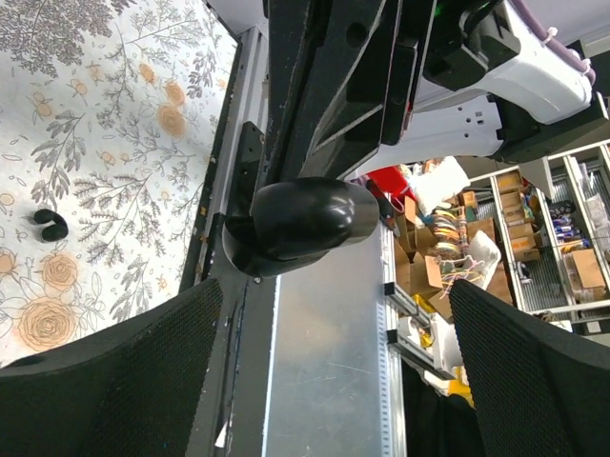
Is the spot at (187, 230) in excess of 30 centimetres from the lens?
yes
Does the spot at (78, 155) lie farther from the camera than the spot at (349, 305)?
no
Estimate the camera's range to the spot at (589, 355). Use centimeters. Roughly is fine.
7 centimetres
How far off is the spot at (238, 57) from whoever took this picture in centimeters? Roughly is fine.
67 centimetres
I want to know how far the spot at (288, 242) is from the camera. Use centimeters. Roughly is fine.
12 centimetres
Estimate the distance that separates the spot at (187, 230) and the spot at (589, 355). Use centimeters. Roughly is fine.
44 centimetres
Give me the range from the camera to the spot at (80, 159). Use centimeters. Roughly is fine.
38 centimetres
